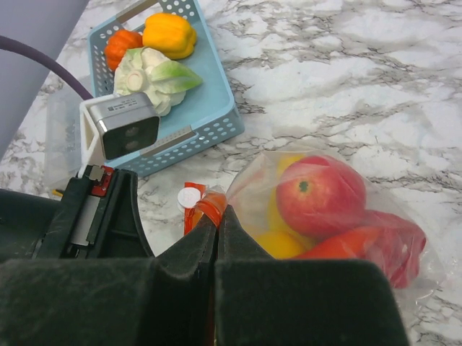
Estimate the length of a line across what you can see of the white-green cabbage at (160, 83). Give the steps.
Physical size ≈ 11.1 cm
Edges: (120, 63), (184, 96)
Apparent size = √((184 − 120)² + (96 − 63)²) = 72 px
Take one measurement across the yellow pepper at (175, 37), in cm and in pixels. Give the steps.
Physical size ≈ 9.1 cm
Edges: (145, 22), (194, 47)
Apparent size = √((194 − 145)² + (47 − 22)²) = 55 px
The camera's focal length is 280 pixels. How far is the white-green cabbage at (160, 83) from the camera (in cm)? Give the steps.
Distance = focal length × physical size / apparent size = 280 × 11.1 / 72 = 43.2 cm
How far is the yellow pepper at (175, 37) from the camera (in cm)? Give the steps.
Distance = focal length × physical size / apparent size = 280 × 9.1 / 55 = 46.3 cm
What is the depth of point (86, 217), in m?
0.160
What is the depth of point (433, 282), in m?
0.300
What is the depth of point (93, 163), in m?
0.177
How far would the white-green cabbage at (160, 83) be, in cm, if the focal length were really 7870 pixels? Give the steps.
Distance = focal length × physical size / apparent size = 7870 × 11.1 / 72 = 1213.3 cm
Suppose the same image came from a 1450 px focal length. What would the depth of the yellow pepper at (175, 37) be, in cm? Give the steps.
Distance = focal length × physical size / apparent size = 1450 × 9.1 / 55 = 239.9 cm
